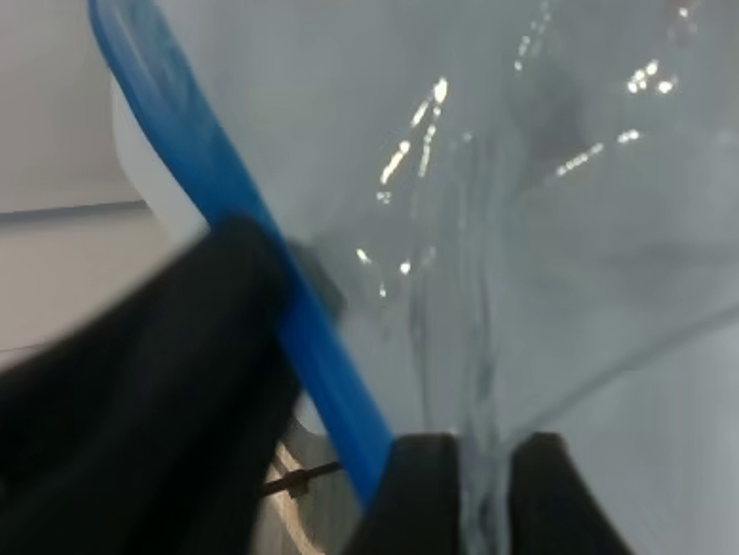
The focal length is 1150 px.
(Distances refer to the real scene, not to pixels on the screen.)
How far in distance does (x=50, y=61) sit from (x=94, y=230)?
1.905 ft

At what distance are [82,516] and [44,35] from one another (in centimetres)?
80.5

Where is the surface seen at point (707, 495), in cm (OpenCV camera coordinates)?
(8.1, 5.2, 27.5)

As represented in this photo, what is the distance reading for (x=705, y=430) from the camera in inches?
10.76

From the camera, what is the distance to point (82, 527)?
104 mm

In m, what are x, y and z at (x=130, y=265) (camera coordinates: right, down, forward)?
(-0.301, -0.016, 1.490)

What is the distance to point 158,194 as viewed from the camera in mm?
738

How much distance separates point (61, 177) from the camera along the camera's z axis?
96.3cm

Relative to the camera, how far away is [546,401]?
309 mm

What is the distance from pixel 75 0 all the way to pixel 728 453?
0.69 meters

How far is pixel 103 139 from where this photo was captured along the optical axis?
0.95 metres

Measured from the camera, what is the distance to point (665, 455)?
285 millimetres

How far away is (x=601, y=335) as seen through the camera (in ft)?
0.97

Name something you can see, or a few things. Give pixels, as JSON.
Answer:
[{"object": "clear plastic bag", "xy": [629, 86]}]
